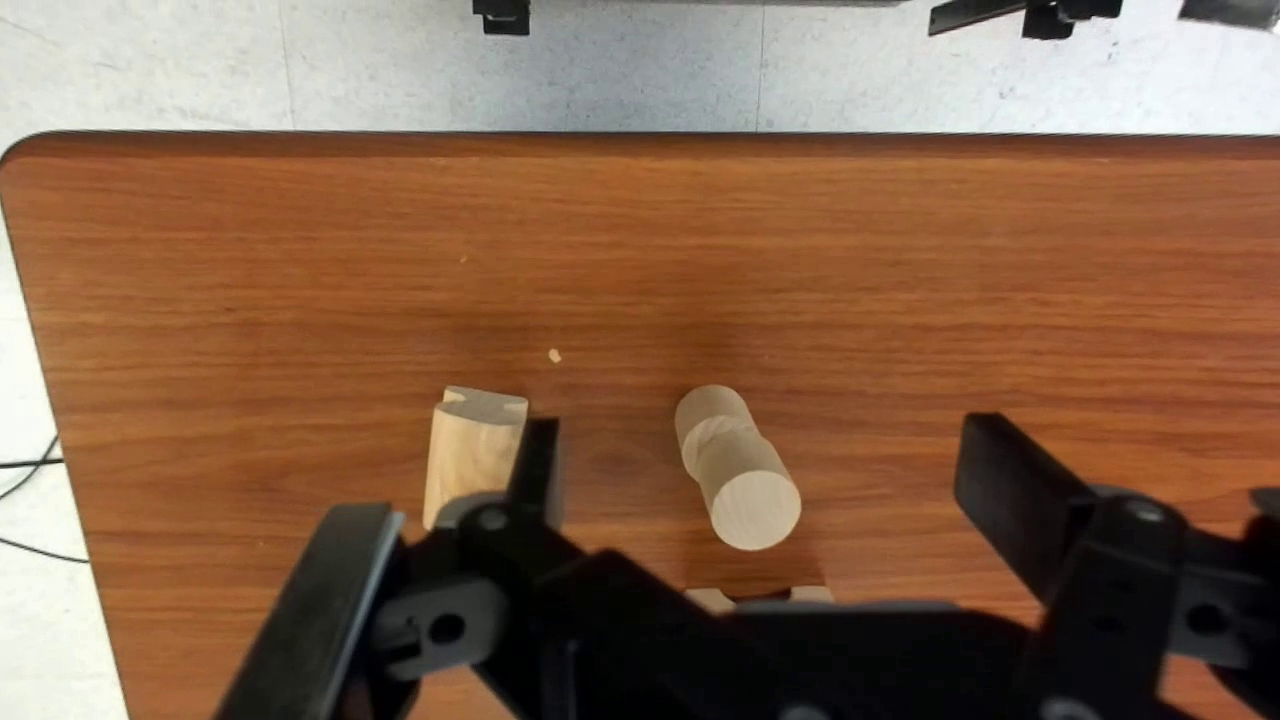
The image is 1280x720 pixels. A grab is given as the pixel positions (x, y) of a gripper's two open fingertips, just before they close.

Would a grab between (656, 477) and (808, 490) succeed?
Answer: Yes

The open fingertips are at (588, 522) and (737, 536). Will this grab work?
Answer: No

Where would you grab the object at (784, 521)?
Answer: [[667, 483], [807, 440]]

